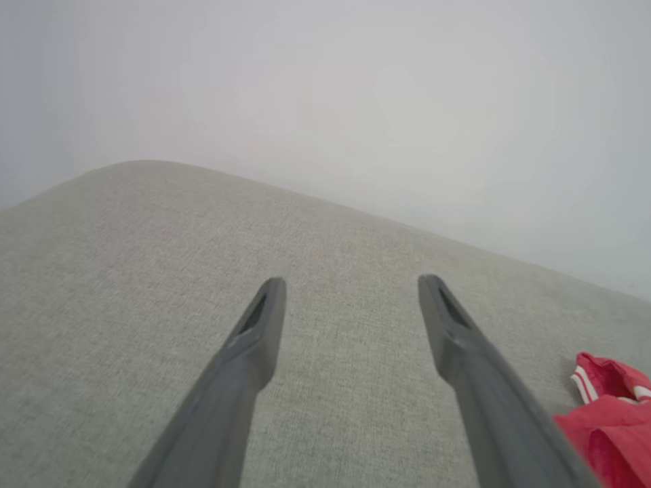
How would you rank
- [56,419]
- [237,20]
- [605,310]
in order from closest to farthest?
1. [56,419]
2. [605,310]
3. [237,20]

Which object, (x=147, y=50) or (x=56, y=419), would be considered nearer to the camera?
(x=56, y=419)

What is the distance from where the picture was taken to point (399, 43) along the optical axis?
0.474 metres

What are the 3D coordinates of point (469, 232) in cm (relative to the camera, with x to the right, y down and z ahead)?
(27.3, -2.3, 61.4)

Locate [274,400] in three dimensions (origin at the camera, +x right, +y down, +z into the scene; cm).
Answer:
(-2.9, 9.0, 19.7)

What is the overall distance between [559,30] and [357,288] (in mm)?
486

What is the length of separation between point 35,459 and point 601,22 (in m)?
0.718

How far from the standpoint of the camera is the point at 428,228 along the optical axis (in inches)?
24.35

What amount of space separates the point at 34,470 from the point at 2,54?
0.721 metres

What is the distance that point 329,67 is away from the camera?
0.506 m

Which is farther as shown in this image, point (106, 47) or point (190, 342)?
point (106, 47)

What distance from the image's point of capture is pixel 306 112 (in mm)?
546

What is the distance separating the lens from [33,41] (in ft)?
1.793

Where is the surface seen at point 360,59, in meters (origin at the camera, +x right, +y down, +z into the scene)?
(0.052, -0.282, 0.493)

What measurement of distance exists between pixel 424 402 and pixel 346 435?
5.8cm

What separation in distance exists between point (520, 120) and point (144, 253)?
0.552 metres

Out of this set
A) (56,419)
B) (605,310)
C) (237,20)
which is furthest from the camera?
(237,20)

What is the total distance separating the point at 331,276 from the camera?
29.8 cm

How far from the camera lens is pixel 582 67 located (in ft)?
1.482

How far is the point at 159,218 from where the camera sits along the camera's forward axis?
33.1cm

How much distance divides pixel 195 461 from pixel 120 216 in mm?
321

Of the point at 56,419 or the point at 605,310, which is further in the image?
the point at 605,310

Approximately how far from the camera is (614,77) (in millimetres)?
452
